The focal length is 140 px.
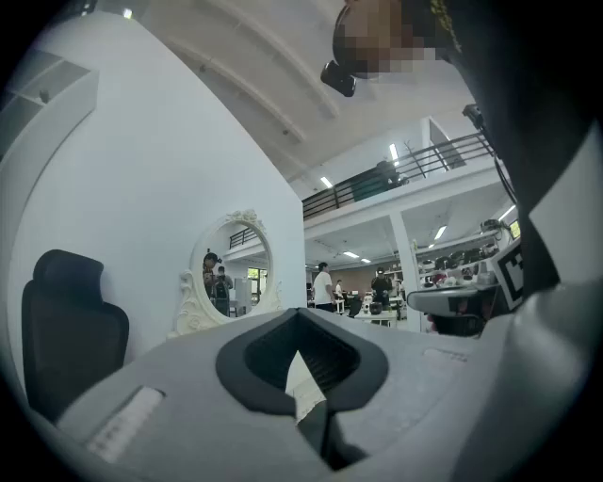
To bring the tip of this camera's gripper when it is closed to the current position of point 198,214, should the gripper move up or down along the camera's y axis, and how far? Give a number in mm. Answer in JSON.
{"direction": "up", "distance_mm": 190}

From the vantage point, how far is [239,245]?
2.872 ft

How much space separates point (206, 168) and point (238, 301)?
2.747 ft

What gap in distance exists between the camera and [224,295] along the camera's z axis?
0.702 meters

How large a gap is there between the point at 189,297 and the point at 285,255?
2.355 feet

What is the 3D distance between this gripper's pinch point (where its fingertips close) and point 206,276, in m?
0.745

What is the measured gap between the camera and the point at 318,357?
0.252ft

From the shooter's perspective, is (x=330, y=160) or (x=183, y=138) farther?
(x=330, y=160)

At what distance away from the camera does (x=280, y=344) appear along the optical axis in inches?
3.17

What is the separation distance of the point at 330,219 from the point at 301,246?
8.072 feet

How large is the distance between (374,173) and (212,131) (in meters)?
3.888

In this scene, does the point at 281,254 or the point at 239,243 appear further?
the point at 281,254

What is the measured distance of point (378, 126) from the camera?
330.7 cm

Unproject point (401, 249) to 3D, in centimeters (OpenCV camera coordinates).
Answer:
(192.6, 18.9, 235.4)

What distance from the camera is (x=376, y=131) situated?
3.438 m

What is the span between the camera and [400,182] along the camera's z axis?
9.685ft

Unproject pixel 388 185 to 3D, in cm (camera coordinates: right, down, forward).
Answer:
(221.8, -135.7, 310.0)

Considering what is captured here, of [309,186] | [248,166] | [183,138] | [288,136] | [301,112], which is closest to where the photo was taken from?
[183,138]

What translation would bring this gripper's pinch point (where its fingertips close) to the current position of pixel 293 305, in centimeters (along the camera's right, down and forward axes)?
(-5.9, 46.4, 95.0)

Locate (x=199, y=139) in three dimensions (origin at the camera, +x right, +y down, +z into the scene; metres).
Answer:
(-0.675, -0.674, 0.717)

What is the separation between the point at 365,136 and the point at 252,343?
532.8 centimetres

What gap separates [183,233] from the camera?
0.573 meters

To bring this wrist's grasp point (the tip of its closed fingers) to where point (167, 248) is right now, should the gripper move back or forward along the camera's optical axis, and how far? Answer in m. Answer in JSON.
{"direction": "forward", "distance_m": 0.393}

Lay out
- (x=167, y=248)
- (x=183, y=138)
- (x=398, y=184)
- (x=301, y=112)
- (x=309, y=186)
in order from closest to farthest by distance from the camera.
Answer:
1. (x=167, y=248)
2. (x=183, y=138)
3. (x=398, y=184)
4. (x=301, y=112)
5. (x=309, y=186)

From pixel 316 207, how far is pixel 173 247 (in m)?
3.992

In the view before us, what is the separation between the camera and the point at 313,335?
0.273 ft

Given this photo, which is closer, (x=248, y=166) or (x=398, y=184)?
(x=248, y=166)
